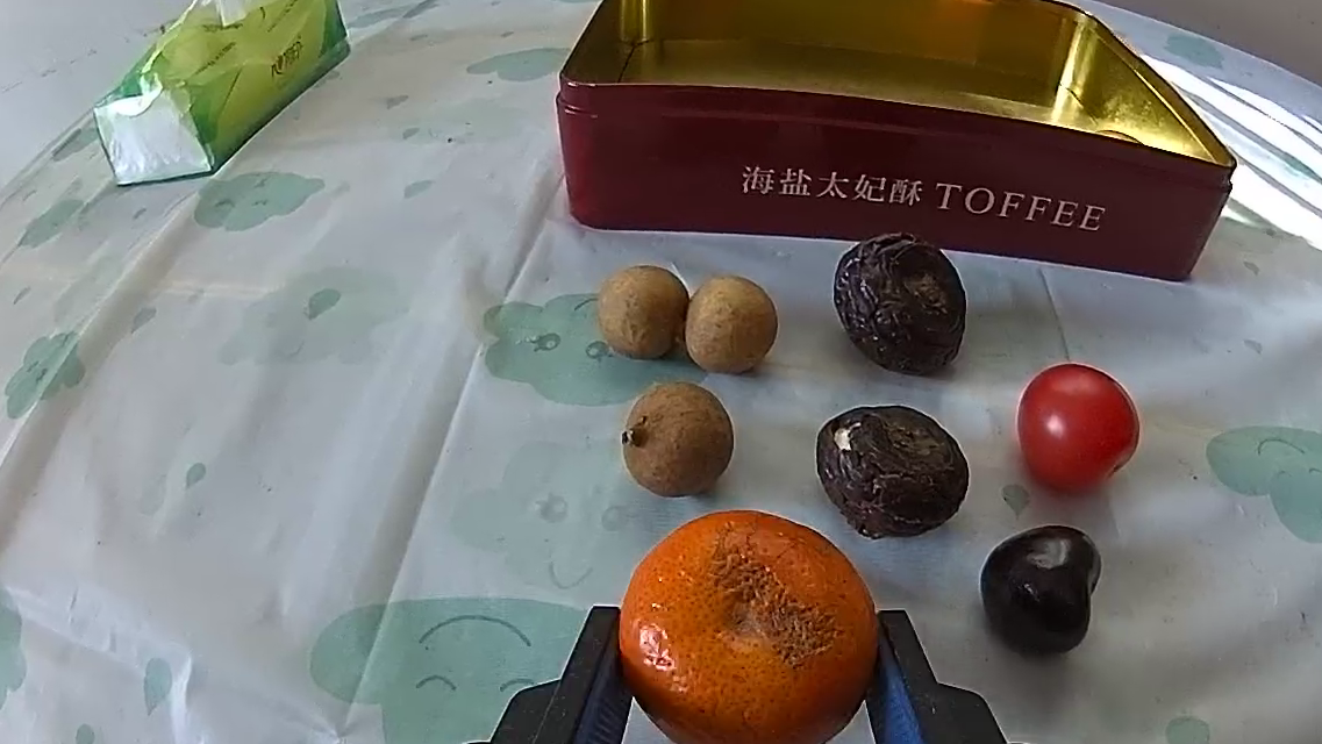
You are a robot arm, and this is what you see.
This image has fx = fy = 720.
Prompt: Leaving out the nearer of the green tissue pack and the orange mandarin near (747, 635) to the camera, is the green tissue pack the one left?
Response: Yes

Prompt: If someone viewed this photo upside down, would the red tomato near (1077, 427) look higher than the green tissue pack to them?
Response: Yes

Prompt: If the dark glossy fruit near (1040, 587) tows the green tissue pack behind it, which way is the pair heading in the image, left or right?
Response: Right

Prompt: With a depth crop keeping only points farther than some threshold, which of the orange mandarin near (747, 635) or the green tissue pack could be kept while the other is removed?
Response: The green tissue pack

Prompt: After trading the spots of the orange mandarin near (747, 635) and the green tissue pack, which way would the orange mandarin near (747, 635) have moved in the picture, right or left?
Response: Left

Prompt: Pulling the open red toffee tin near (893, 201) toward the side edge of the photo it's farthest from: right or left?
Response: Left

